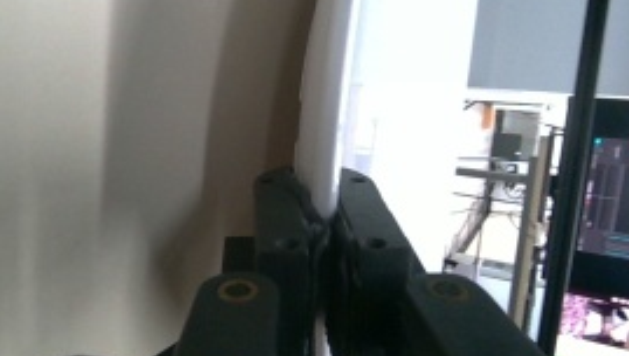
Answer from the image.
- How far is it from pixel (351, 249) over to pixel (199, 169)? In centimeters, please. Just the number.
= 5.0
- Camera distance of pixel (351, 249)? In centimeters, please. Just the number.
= 8.6
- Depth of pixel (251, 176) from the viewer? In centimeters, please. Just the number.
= 13.5
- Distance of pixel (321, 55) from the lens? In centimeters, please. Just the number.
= 10.3
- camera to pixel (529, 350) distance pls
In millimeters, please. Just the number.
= 64
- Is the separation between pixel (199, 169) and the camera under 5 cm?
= No
